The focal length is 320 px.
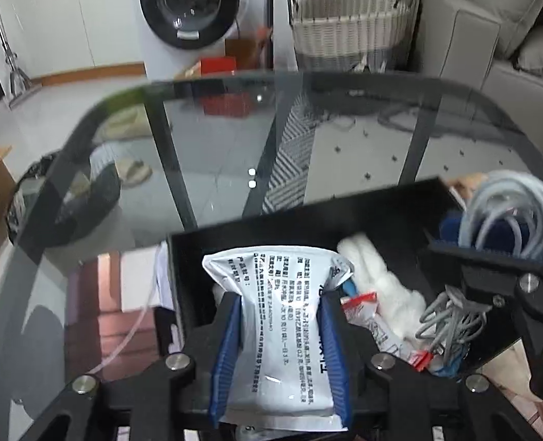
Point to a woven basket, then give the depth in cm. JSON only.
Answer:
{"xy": [350, 25], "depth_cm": 83.8}

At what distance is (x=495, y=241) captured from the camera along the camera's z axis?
104 millimetres

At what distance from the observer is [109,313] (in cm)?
20.7

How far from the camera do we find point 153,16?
1084mm

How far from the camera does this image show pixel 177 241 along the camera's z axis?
162mm

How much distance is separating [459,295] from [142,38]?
5.052ft

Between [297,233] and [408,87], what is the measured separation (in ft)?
1.32

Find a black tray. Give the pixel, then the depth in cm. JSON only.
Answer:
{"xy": [313, 206], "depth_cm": 17.9}

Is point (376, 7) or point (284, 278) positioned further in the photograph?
point (376, 7)

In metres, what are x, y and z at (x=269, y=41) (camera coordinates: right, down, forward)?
(-0.013, -0.735, 1.151)

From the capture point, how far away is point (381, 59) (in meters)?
0.98

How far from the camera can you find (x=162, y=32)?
112.2 centimetres

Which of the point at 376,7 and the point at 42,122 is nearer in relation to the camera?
the point at 376,7

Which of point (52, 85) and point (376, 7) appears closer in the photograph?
point (376, 7)

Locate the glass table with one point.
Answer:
(231, 145)

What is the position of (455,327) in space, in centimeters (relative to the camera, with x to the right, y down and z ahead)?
(9.1, 5.4, 13.3)

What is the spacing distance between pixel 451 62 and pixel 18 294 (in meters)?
1.25

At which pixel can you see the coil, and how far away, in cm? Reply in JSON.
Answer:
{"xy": [516, 206], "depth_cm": 9.6}

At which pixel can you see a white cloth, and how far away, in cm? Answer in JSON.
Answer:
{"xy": [375, 267], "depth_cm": 19.4}

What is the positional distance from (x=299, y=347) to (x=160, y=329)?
0.437 feet

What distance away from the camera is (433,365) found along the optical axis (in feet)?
0.48

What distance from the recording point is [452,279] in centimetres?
10.8
